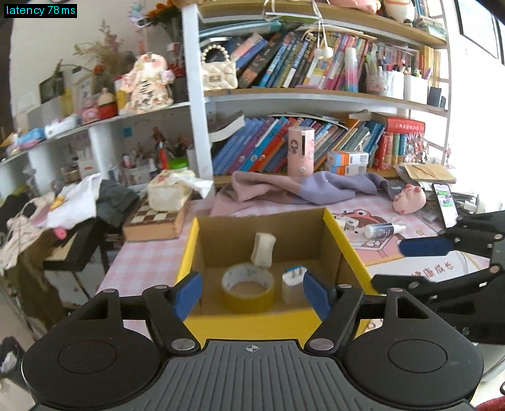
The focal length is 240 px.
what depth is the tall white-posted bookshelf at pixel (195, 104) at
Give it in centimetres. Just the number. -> 58.3
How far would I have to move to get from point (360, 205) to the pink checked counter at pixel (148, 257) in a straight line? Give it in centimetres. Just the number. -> 58.4
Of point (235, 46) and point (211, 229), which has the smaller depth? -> point (211, 229)
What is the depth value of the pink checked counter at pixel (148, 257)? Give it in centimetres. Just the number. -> 48.6
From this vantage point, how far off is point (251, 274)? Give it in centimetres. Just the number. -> 40.3
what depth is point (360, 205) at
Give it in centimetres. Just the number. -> 64.2
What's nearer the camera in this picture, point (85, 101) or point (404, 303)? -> point (404, 303)
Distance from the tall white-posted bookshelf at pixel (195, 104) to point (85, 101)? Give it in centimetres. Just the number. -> 45.1
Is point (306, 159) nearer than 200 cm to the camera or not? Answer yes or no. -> Yes.
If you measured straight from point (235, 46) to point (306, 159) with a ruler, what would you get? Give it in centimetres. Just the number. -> 40.9
